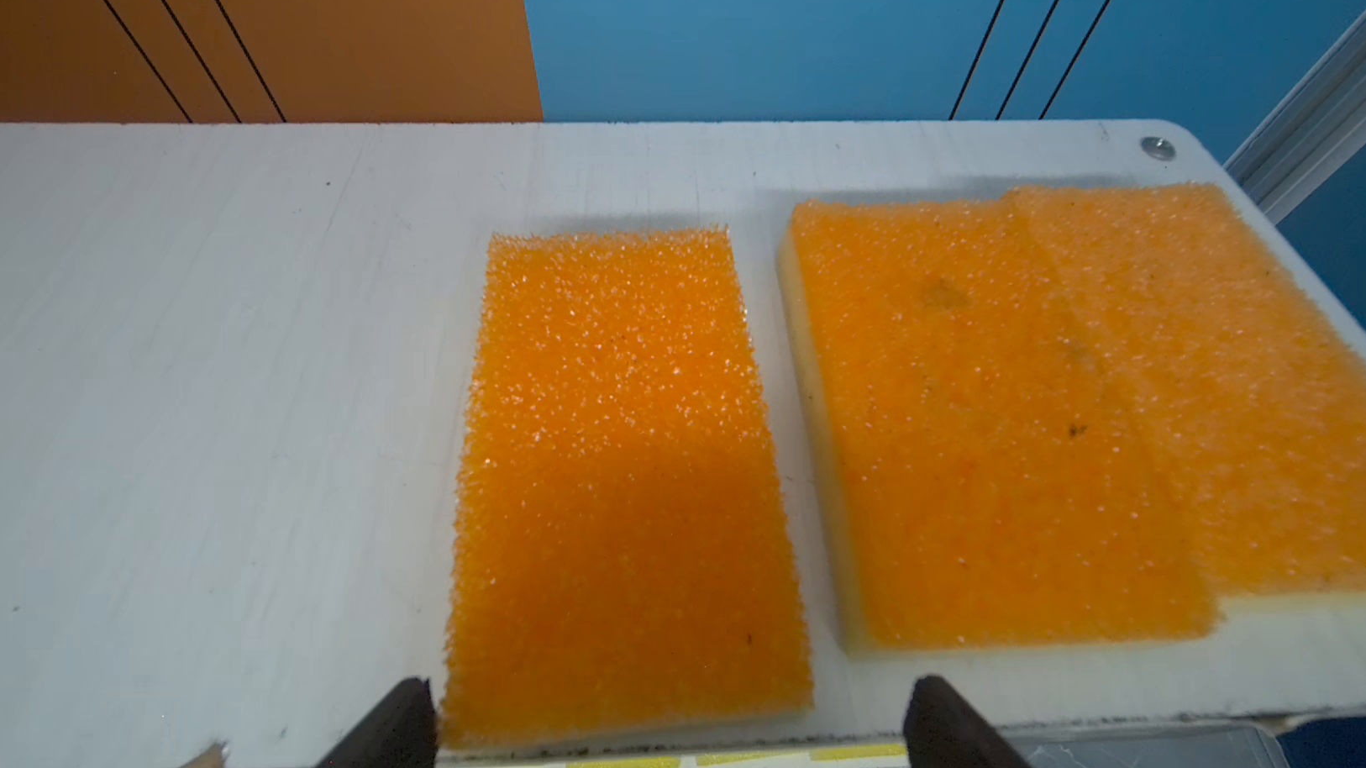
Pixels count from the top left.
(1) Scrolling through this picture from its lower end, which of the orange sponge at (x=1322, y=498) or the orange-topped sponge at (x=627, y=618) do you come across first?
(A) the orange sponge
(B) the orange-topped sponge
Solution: B
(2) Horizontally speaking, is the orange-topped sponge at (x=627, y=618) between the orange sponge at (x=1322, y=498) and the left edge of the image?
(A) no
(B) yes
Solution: B
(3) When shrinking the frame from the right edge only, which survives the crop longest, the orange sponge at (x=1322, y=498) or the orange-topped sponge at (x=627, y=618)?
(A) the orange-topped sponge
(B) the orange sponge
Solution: A
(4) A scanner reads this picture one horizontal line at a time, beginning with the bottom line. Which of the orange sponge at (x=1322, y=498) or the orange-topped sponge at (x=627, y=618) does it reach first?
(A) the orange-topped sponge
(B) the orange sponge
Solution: A
